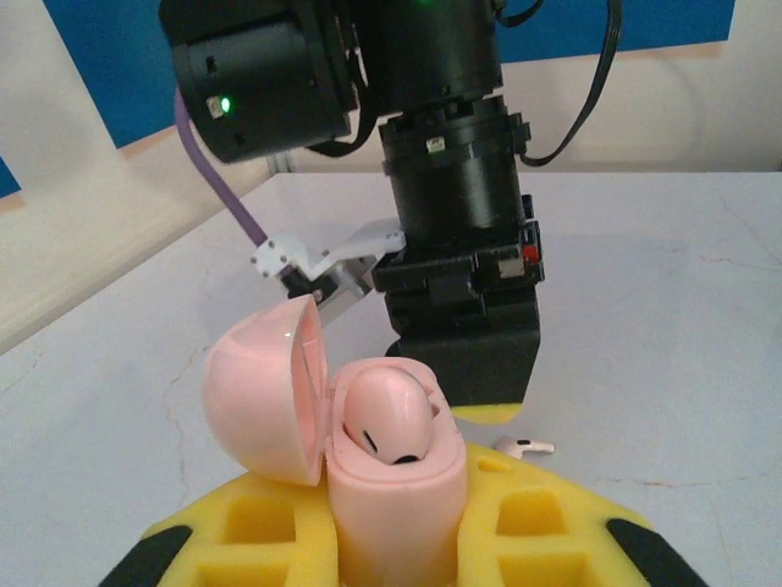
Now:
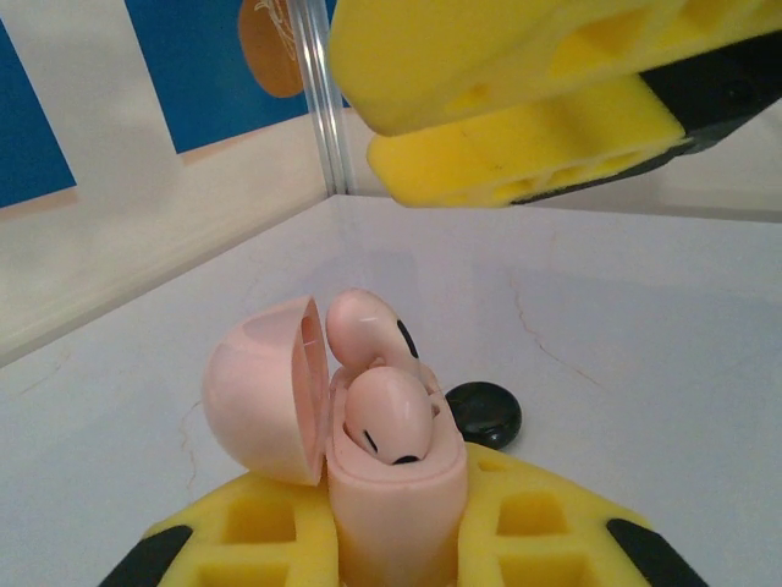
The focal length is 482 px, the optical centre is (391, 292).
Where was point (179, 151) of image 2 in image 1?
[118, 145]
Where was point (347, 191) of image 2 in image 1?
[289, 169]
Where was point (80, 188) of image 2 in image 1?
[25, 192]
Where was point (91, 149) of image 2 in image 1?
[30, 153]
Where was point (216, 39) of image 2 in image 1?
[141, 29]
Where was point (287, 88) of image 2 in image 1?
hidden
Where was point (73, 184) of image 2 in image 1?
[18, 188]
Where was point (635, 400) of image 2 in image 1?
[543, 334]
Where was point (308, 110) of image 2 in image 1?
hidden
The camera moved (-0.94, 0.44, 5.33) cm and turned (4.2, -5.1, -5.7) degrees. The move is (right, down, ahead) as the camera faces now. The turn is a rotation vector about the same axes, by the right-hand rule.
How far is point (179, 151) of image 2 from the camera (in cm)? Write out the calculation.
In image 1: (118, 145)
Lens distortion: small
Without the rotation = (118, 145) rotated by (-4.2, 5.1, 5.7) degrees = (190, 166)
Shift in y = 166 - 151 = 15 px
Pixels from centre = 166 - 292 = -126 px
Depth = (focal length · move down - pixels from centre · move ahead) / shift = (482 · 0.44 - (-126) · 5.33) / 15 = (212.08 - (-671.58)) / 15 = 883.66 / 15 = 58.9 cm
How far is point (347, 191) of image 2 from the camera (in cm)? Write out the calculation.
In image 1: (289, 169)
Lens distortion: small
Without the rotation = (289, 169) rotated by (-4.2, 5.1, 5.7) degrees = (345, 200)
Shift in y = 200 - 191 = 9 px, too small to triangulate
Estimated depth ≈ 82.6 cm
